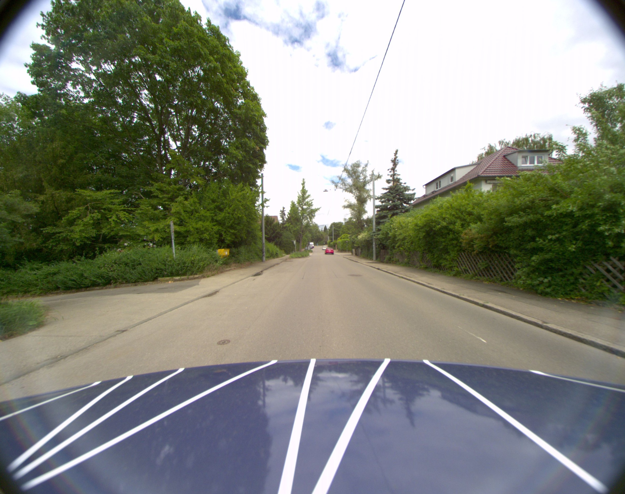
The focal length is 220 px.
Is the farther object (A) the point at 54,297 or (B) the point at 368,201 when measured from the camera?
(B) the point at 368,201

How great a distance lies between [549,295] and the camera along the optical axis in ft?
18.8

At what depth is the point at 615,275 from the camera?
480cm

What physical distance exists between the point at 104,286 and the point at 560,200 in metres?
16.7

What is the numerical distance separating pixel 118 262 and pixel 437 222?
50.0 ft

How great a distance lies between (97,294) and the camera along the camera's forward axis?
9.54m

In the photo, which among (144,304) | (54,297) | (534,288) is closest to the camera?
(534,288)

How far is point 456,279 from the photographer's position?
9.83m

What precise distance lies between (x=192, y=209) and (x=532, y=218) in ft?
48.4

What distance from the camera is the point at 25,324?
14.2 feet

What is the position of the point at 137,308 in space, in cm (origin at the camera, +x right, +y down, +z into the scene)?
(-512, 173, 638)

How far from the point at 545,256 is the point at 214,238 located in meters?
14.8

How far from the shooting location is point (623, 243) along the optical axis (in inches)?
179

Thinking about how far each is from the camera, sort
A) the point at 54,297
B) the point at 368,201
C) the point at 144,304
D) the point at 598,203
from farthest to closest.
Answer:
the point at 368,201, the point at 54,297, the point at 144,304, the point at 598,203

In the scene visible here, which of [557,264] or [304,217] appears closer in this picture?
[557,264]

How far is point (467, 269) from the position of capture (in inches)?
424

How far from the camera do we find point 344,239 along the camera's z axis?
177ft

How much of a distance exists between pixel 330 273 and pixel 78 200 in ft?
47.8

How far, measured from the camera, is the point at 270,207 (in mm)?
15928

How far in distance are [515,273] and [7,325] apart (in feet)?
40.8

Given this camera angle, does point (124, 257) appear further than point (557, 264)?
Yes

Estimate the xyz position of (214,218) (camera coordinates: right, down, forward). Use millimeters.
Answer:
(-6566, -2051, 14557)

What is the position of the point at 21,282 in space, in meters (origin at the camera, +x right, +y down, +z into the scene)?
(-13.34, 1.50, 10.01)
